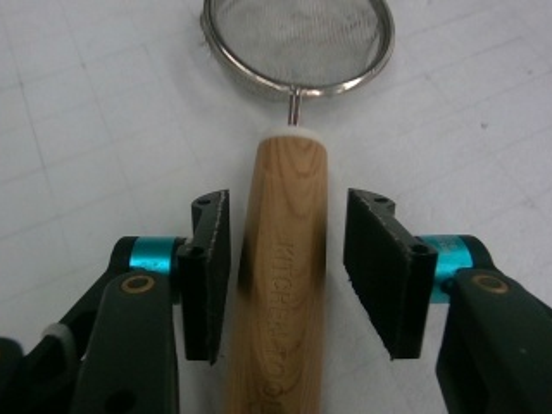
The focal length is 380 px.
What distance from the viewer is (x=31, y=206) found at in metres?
0.116

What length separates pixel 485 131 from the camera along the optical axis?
0.140 metres

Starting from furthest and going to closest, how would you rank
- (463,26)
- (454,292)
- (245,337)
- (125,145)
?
(463,26)
(125,145)
(245,337)
(454,292)

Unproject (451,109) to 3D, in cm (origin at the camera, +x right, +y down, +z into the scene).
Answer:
(6.4, -3.6, 14.3)

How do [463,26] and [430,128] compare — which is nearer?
[430,128]

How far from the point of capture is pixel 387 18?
6.09 inches

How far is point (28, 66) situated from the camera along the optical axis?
0.450 ft

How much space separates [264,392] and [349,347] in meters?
0.032

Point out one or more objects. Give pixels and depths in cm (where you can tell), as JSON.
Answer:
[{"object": "handle", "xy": [285, 259], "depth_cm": 9.5}, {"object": "mesh bowl", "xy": [297, 40]}]

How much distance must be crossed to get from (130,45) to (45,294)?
0.323 feet

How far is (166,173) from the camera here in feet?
0.407

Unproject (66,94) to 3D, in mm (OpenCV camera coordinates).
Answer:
(-78, -42, 133)

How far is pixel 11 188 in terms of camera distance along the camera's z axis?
4.62 inches

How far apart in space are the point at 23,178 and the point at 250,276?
0.283 feet

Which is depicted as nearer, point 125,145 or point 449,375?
point 449,375

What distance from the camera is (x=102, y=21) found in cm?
14.8

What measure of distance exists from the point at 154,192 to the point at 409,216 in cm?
8.4

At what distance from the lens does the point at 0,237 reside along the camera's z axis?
11.1 centimetres
